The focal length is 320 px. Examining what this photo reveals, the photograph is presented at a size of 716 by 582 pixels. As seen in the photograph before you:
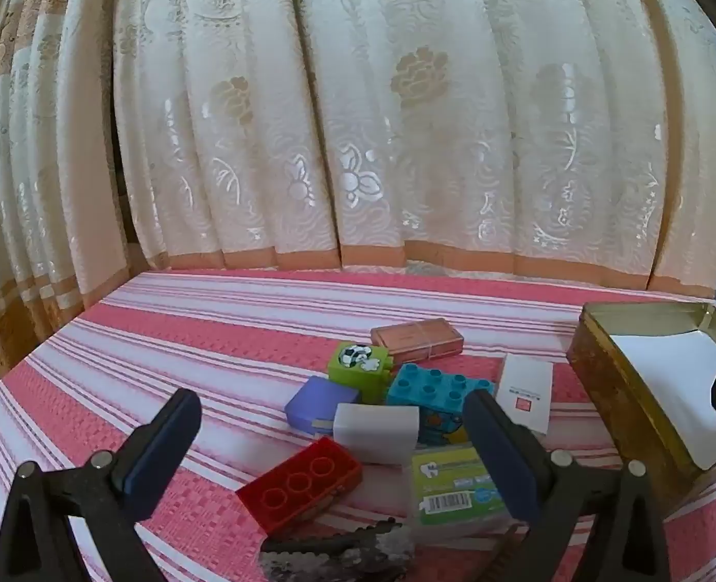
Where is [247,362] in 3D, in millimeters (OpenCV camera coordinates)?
(-99, 65, 266)

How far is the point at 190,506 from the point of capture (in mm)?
135

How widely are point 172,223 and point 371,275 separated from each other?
0.340 meters

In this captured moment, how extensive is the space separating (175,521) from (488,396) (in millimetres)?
180

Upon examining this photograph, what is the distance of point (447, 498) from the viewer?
124mm

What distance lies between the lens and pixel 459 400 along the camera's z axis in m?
0.169

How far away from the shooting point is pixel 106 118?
1.201 ft

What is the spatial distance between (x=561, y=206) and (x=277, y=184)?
38.3cm

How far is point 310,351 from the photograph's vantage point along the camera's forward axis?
28.1cm

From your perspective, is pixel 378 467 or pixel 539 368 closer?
pixel 378 467

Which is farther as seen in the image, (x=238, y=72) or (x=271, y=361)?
(x=238, y=72)

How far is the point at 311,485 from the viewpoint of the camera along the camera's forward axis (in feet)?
0.457

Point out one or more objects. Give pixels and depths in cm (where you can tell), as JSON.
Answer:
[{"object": "green-labelled clear box", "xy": [453, 491]}, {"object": "blue studded brick", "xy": [435, 390], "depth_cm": 17.6}, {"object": "purple case", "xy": [317, 406], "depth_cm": 19.4}, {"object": "green block", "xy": [359, 364], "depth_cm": 21.5}, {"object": "white card box", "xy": [525, 399], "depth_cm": 18.0}, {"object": "red brick", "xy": [300, 483], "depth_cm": 14.1}]

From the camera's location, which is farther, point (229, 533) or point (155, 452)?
point (229, 533)

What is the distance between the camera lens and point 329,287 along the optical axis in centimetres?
40.2

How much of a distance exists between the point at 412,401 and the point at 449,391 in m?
0.023

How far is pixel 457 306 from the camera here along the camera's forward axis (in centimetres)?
34.7

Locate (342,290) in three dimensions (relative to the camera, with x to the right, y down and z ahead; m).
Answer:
(-0.020, -0.001, 0.394)
